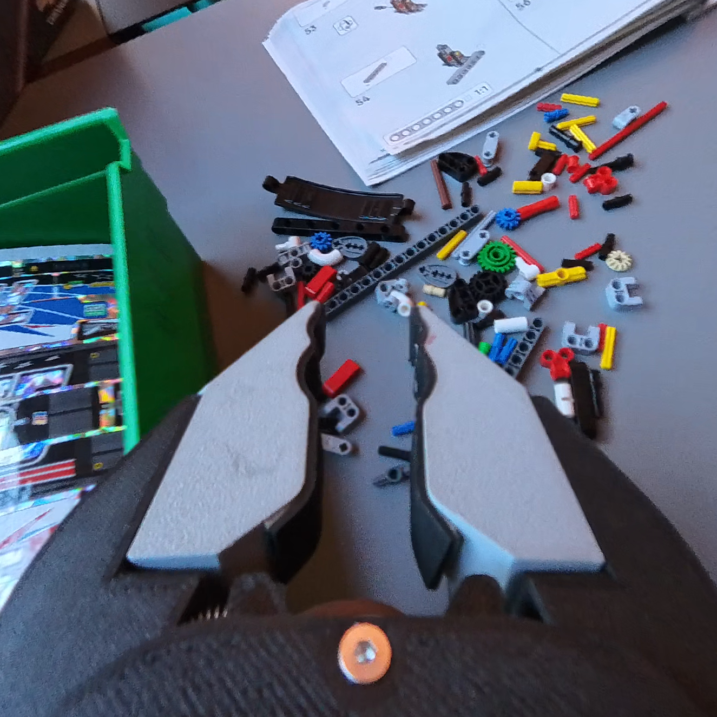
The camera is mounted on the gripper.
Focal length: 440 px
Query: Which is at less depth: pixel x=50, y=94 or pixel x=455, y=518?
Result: pixel x=455, y=518
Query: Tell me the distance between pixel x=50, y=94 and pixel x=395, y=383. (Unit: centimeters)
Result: 40.5
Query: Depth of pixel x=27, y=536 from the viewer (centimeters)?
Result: 18.5
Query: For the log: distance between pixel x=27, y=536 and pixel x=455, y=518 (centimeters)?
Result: 19.7
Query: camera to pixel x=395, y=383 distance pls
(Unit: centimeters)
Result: 23.9
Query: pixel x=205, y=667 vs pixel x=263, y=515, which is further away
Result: pixel x=263, y=515
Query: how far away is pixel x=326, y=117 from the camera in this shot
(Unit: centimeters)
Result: 31.7
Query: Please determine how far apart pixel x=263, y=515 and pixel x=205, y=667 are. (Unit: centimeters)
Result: 2.3
